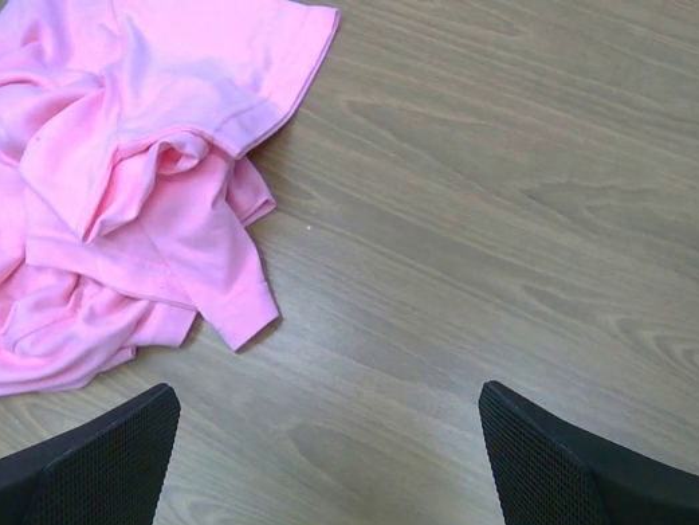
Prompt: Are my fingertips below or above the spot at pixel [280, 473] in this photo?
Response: Above

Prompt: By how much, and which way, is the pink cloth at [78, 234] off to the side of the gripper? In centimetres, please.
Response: Left: 14.4 cm

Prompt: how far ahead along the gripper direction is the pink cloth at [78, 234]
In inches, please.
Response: Roughly 5.9 in

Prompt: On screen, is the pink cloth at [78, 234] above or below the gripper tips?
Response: Above

